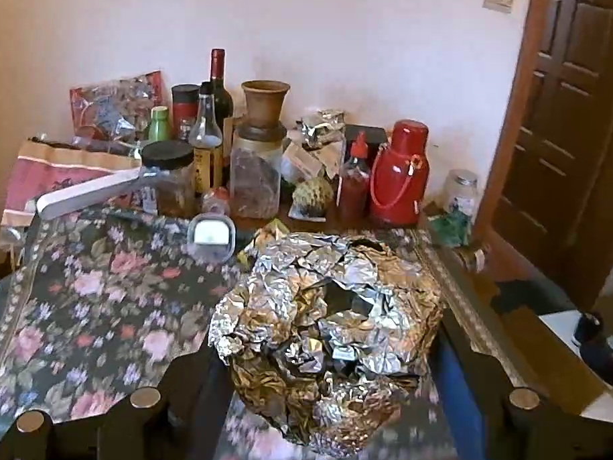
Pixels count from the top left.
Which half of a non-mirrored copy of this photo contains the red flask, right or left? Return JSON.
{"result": "right"}

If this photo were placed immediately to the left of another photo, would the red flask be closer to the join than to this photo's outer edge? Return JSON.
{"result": "yes"}

